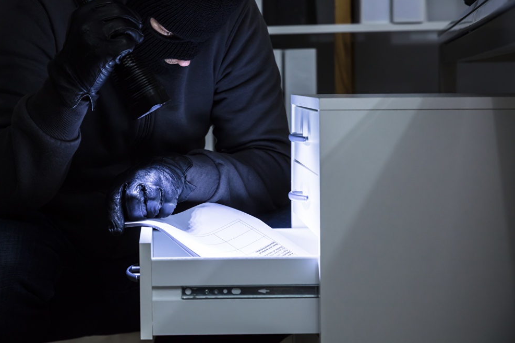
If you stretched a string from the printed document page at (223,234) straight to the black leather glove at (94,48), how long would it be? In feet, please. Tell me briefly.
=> Straight line: 1.1 ft.
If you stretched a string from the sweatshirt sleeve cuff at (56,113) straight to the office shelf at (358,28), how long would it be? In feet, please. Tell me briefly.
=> Straight line: 3.6 ft.
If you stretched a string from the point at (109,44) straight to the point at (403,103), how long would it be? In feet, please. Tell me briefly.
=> Straight line: 1.4 ft.
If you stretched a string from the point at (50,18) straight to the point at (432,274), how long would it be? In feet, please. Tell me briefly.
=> Straight line: 2.6 ft.
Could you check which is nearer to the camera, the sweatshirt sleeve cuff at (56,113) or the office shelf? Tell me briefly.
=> The closer one is the sweatshirt sleeve cuff.
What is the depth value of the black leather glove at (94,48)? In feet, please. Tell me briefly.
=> Somewhere near 4.3 ft.
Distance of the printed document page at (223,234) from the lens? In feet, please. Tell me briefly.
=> The camera is 4.3 ft from the printed document page at (223,234).
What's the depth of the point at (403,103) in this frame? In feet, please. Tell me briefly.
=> Around 3.9 ft.
